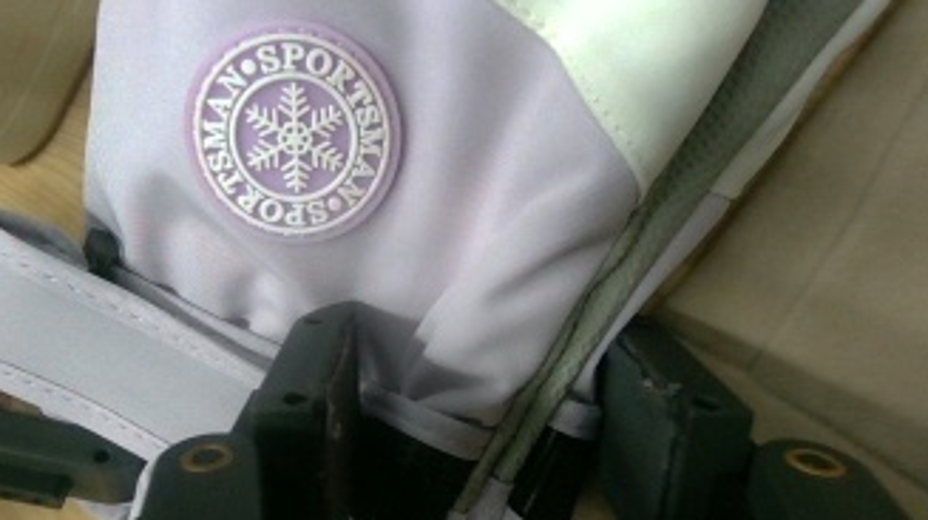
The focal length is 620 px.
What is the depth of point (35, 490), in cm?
12.7
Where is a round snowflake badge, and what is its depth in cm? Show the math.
Pixel: (296, 117)
Endpoints: (296, 26), (296, 237)
Span in pixels = 237 − 26 = 211 px
True span ≈ 2.9 cm
Depth = focal length × true span / span in pixels = 620 × 2.9 / 211 = 8.5 cm
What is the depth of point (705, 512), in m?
0.07
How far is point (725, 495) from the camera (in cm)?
7.1
